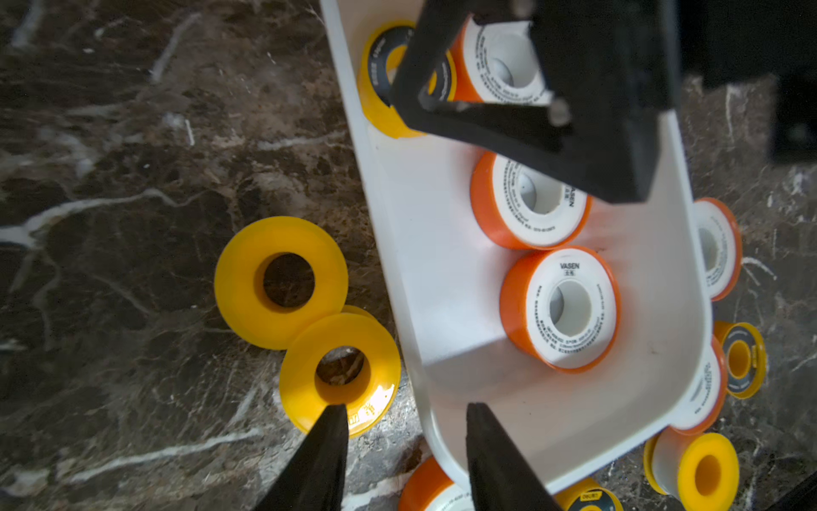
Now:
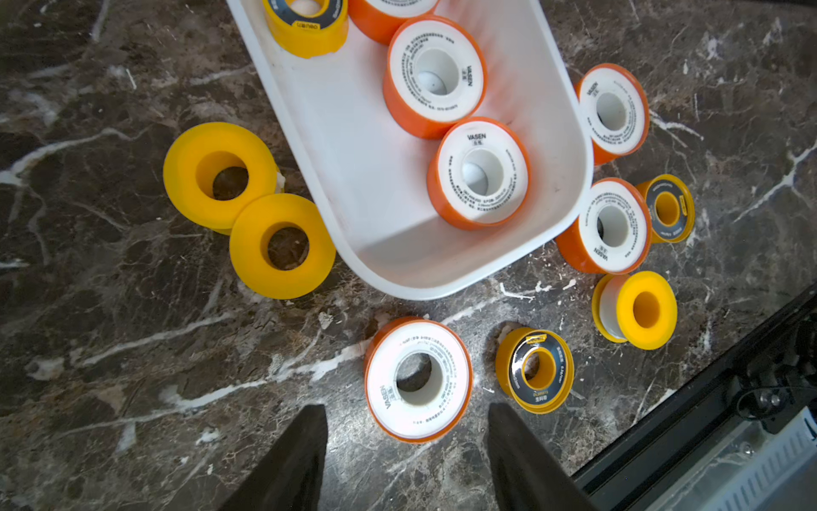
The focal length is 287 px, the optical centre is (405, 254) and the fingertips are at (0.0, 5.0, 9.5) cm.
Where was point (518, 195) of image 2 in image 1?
[602, 339]
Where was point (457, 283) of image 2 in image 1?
[552, 484]
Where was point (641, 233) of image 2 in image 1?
[714, 388]
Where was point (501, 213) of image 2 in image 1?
[581, 357]
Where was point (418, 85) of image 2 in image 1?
[517, 198]
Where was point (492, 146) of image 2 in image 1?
[584, 278]
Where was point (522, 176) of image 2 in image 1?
[610, 317]
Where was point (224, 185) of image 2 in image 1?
[276, 273]
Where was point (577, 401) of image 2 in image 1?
out of view
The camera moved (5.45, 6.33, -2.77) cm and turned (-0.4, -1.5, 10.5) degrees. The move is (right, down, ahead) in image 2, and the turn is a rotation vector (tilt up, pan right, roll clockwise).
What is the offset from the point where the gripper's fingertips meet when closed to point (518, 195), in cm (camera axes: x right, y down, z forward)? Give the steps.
Match in image 1: (602, 339)
Lens distortion: small
With the camera's turn undone = (602, 339) rotated by (0.4, 1.5, -10.5) degrees = (625, 300)
Parallax in x = 625 - 518 = 107 px
Pixels from centre = 625 - 405 = 220 px
Depth = (focal length × move right - pixels from centre × move ahead) / parallax = (287 × 5.45 - 220 × (-2.77)) / 107 = (1564.15 - (-609.4)) / 107 = 2173.55 / 107 = 20.3 cm
Right of the camera ≈ 8.0 cm
Down from the camera ≈ -3.9 cm
Offset = (right, down, depth) - fingertips = (8.0, -3.9, 20.3) - (0.0, 5.0, 9.5) = (8.0, -8.9, 10.8) cm
Would the fingertips close on that exact spot? no
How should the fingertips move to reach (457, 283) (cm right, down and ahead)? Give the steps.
Match in image 1: (552, 484)
Lens distortion: small
With the camera's turn undone = (552, 484) rotated by (0.4, 1.5, -10.5) degrees = (601, 453)
Parallax in y = 453 - 283 = 170 px
Pixels from centre = 453 - 254 = 199 px
Depth = (focal length × move down - pixels from centre × move ahead) / parallax = (287 × 6.33 - 199 × (-2.77)) / 170 = (1816.71 - (-551.23)) / 170 = 2367.94 / 170 = 13.9 cm
Right of the camera = (x - centre x) × depth / focal length = (457 - 405) × 13.9 / 287 = 2.5 cm
Down from the camera = (y - centre y) × depth / focal length = (283 - 254) × 13.9 / 287 = 1.4 cm
Offset = (right, down, depth) - fingertips = (2.5, 1.4, 13.9) - (0.0, 5.0, 9.5) = (2.5, -3.6, 4.4) cm
Would the fingertips close on that exact spot? no
